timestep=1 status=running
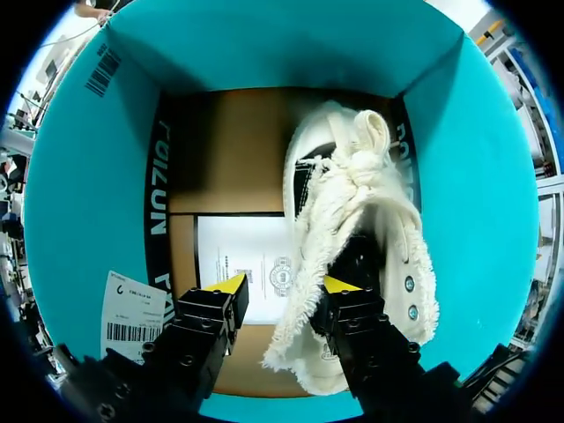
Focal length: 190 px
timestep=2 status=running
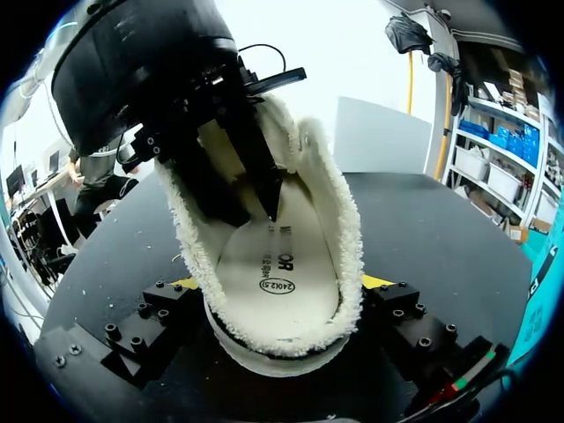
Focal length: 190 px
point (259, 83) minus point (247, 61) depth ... -984 millimeters
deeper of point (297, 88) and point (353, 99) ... point (297, 88)
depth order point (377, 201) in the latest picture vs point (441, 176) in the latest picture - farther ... point (441, 176) in the latest picture
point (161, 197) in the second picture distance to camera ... 228 millimeters
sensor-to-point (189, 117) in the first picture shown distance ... 171 millimeters
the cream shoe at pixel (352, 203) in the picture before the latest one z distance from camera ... 84 millimeters
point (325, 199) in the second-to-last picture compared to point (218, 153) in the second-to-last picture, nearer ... point (325, 199) in the second-to-last picture
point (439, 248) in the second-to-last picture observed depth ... 115 millimeters
